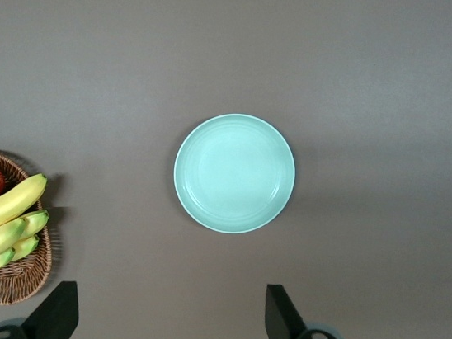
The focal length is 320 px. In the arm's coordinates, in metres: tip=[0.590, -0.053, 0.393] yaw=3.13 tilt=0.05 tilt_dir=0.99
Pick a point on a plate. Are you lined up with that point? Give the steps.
Plate: at (234, 171)
Going straight down, the gripper lands at: (192, 189)
Error right in the image ~ 0.073 m
Error up in the image ~ 0.029 m
Image right, in the arm's axes = (cos(yaw), sin(yaw)) = (cos(3.13), sin(3.13)) = (-1.000, 0.012)
Image up, in the arm's axes = (-sin(yaw), cos(yaw)) = (-0.012, -1.000)
Move = error right * image right + error up * image up = 0.073 * (-1.000, 0.012) + 0.029 * (-0.012, -1.000) = (-0.073, -0.028) m
Goal = tip + move = (0.590, -0.053) + (-0.073, -0.028) = (0.517, -0.081) m
Length of the move = sqrt((-0.073)**2 + (-0.028)**2) = 0.078 m
Lined up (within 0.02 m)? 0.078 >= 0.02, so no
